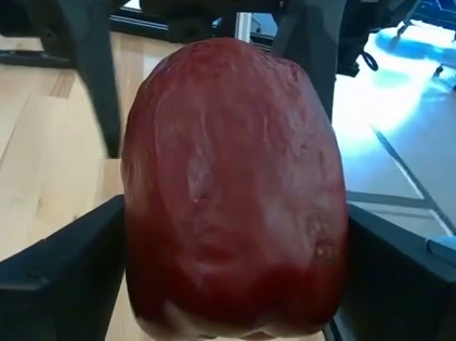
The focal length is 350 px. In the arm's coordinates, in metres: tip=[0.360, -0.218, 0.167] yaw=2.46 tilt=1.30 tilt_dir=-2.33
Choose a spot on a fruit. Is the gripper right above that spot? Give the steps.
Fruit: at (233, 188)
Spot straight below the gripper: (229, 211)
Gap right in the picture: about -0.009 m
Gap up in the picture: about -0.020 m, after correcting for the viewing angle (in raw pixels, the point is above the landing spot)
Picture right, in the arm's axes = (cos(yaw), sin(yaw)) = (cos(2.46), sin(2.46)) = (-0.777, 0.630)
Picture up, in the arm's axes = (-sin(yaw), cos(yaw)) = (-0.630, -0.777)
Move = gap right * picture right + gap up * picture up = -0.009 * (-0.777, 0.630) + (-0.020) * (-0.630, -0.777) = (0.020, 0.010) m
Goal = tip + move = (0.360, -0.218) + (0.020, 0.010) = (0.380, -0.208) m
Distance to move = sqrt(0.020^2 + 0.010^2) = 0.022 m
Lined up (within 0.02 m)? 0.022 >= 0.02, so no
